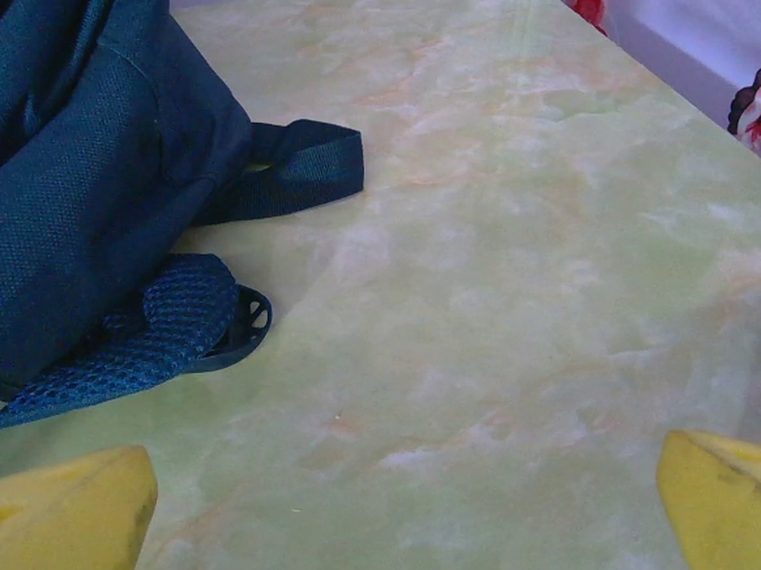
Input: Would you say the strap @ (294, 166) is less than 0.4m from the gripper's fingertips? Answer yes or no.
Output: Yes.
